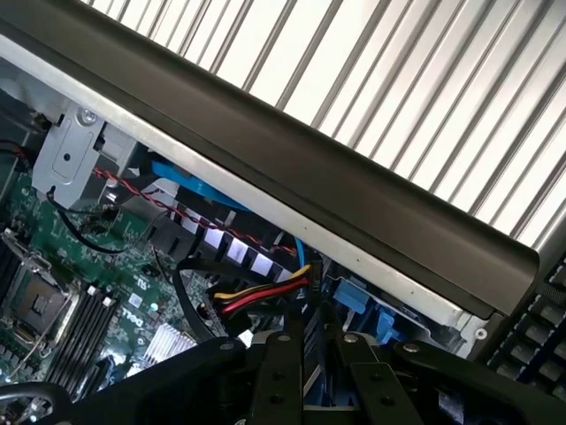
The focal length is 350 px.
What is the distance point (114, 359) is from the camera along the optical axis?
369 mm

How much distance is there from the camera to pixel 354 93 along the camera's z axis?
1.070ft

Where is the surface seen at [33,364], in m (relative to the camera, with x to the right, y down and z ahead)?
(-0.281, 0.167, 0.387)

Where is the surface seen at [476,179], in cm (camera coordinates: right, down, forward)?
(17.4, -3.3, 31.1)

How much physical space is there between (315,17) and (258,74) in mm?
75

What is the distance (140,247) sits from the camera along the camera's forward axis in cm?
35.6

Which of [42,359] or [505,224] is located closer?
[505,224]

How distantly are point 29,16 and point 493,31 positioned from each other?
343mm

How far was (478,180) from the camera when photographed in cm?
31.0

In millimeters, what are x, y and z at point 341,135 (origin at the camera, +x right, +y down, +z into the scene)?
(56, -77, 332)

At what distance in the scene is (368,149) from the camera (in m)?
0.328

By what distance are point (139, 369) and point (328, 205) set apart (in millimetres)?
314

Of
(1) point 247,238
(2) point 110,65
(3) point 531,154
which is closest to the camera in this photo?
(2) point 110,65

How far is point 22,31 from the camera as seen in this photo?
192mm

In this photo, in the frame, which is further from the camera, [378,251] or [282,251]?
[282,251]

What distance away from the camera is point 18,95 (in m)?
0.280

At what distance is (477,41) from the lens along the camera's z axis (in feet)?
0.985

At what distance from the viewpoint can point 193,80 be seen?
0.579 feet

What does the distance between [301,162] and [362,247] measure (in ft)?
0.160

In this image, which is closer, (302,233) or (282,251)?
(302,233)

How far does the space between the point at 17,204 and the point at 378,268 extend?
40.9cm

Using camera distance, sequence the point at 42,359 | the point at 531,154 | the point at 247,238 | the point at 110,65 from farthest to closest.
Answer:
the point at 42,359, the point at 531,154, the point at 247,238, the point at 110,65

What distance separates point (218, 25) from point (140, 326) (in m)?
0.319
